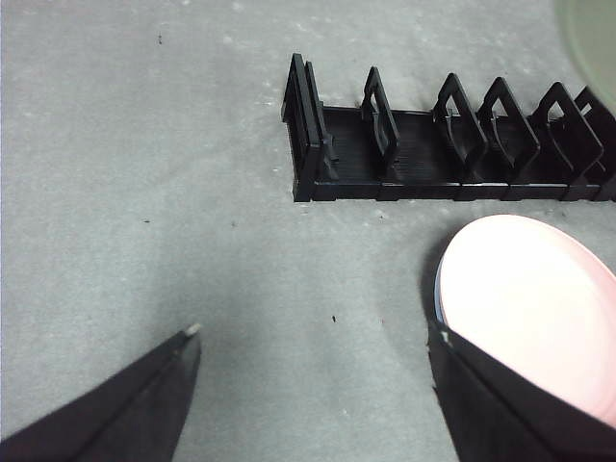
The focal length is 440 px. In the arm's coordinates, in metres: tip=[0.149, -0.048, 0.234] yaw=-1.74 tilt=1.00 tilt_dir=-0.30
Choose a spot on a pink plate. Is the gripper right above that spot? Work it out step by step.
Pink plate: pixel (529, 299)
Where the gripper would land: below the image
Error right in the image: about 0.246 m
Error up in the image: about 0.142 m
Image right, in the arm's axes = (cos(yaw), sin(yaw)) = (cos(-1.74), sin(-1.74)) = (-0.168, -0.986)
Image up, in the arm's axes = (-sin(yaw), cos(yaw)) = (0.986, -0.168)
Move = error right * image right + error up * image up = 0.246 * (-0.168, -0.986) + 0.142 * (0.986, -0.168) = (0.099, -0.266) m
Target = tip + move = (0.149, -0.048) + (0.099, -0.266) = (0.248, -0.314) m
Distance to move = sqrt(0.099^2 + (-0.266)^2) = 0.284 m
Lined up (within 0.02 m)? 0.284 >= 0.02, so no
